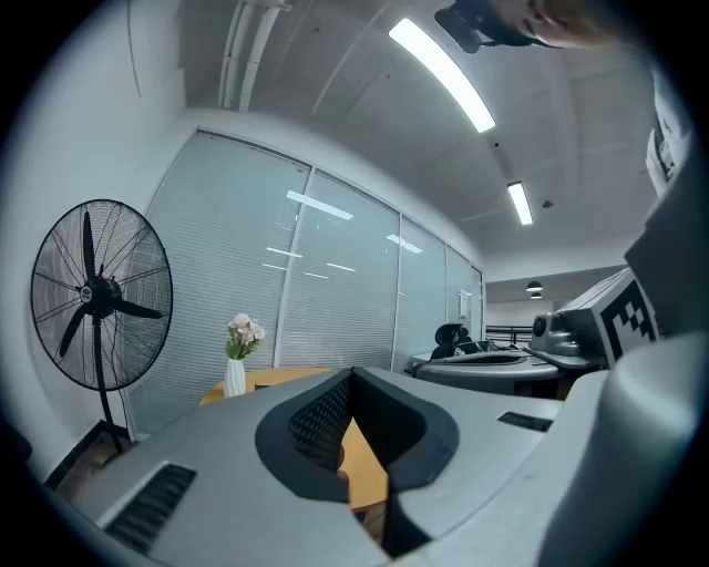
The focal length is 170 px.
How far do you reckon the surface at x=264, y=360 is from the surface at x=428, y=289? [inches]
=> approx 76.9 in
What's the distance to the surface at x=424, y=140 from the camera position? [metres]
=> Approximately 1.902 m.
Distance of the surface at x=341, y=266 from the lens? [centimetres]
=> Roughly 139.2 cm.
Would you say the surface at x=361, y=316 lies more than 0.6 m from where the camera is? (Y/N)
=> Y
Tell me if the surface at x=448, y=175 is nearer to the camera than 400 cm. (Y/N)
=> Y
